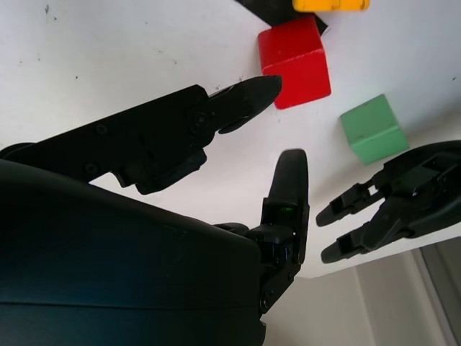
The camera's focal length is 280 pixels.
Estimate how far the green cube block at 375,135 lies from the red block at 292,52 in the physical scene. 0.134 m
The red block at 292,52 less wide than 0.1 m? Return a boolean. True
Measure longest side of the red block at 292,52. 0.062 m
How far from the camera would you say the green cube block at 375,135 is? 0.278 m
